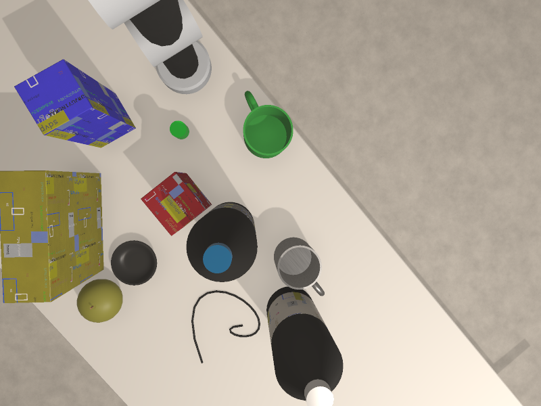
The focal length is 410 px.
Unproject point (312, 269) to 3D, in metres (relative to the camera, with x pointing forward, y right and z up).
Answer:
(0.713, 0.072, -0.116)

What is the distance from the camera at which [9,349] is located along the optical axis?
1.52m

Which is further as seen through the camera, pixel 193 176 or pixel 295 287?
pixel 193 176

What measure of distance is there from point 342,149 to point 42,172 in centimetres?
117.6

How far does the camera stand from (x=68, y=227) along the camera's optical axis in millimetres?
590

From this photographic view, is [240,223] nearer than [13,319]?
Yes

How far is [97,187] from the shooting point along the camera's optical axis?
70.5 cm

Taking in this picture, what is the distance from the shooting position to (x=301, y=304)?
640 millimetres

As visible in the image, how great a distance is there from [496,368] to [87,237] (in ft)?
5.40

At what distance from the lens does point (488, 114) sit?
1567 millimetres

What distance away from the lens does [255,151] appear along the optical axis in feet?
2.13

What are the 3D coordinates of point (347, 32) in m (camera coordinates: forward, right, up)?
(1.521, 0.287, 0.634)

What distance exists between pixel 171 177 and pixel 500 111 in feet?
4.73

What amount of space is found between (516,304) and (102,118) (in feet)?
5.49

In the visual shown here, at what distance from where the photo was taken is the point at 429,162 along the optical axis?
1565 mm

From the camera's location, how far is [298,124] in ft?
5.02

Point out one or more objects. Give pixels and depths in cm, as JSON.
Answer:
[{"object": "cylinder", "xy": [179, 130], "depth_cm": 69.2}, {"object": "mug", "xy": [298, 264], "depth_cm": 74.6}]

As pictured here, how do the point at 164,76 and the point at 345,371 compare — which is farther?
the point at 345,371
